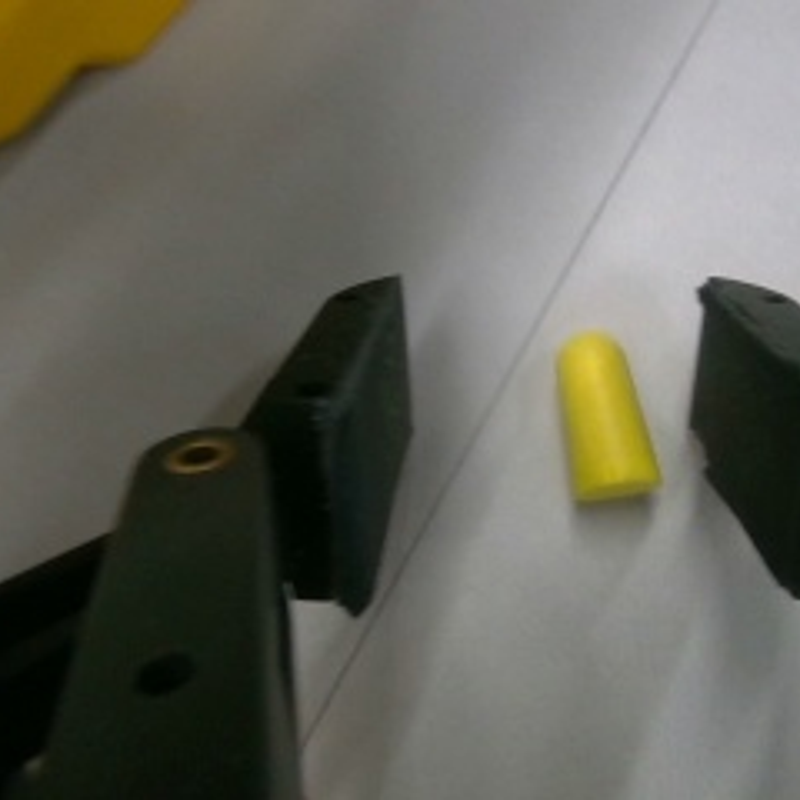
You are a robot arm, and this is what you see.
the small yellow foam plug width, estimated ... 1 cm
